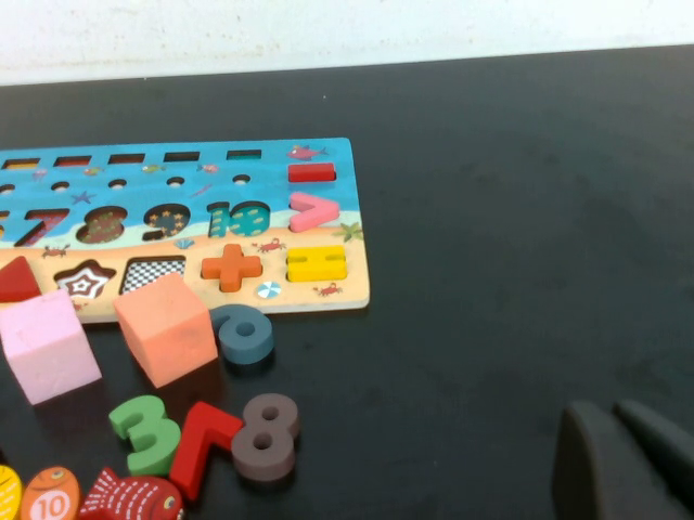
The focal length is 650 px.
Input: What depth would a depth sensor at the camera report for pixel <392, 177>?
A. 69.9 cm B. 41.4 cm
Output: B. 41.4 cm
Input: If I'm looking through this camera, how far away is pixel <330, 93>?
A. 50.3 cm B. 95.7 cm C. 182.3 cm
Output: A. 50.3 cm
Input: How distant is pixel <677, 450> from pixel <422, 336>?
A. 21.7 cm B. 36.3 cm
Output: A. 21.7 cm
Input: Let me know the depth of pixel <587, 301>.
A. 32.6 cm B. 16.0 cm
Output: A. 32.6 cm
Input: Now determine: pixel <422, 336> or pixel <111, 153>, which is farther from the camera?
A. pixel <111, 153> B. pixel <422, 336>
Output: A. pixel <111, 153>
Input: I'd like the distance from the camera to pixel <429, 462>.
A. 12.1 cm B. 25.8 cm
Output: B. 25.8 cm
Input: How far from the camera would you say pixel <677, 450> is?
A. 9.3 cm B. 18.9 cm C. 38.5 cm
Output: A. 9.3 cm
